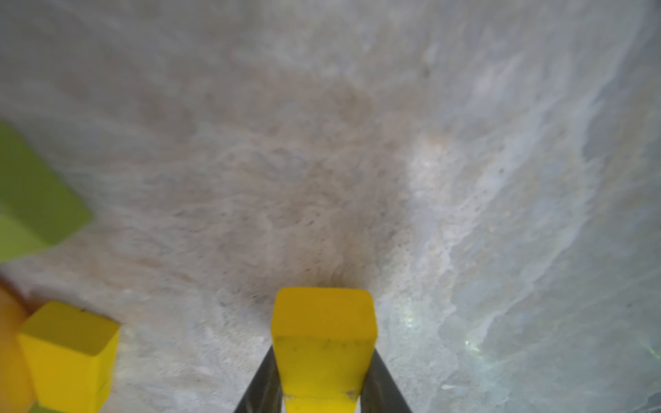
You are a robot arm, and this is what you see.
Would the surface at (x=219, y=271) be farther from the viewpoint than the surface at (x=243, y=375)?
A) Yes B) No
B

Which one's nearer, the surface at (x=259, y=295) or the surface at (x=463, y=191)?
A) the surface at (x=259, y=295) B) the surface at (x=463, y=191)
B

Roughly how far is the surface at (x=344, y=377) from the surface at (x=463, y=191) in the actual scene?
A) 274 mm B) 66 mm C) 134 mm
B

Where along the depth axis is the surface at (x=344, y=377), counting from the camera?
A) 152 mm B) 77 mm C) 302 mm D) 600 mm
B

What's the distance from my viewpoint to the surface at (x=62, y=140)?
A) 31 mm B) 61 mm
B

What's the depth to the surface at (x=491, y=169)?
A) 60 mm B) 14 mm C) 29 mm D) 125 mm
A

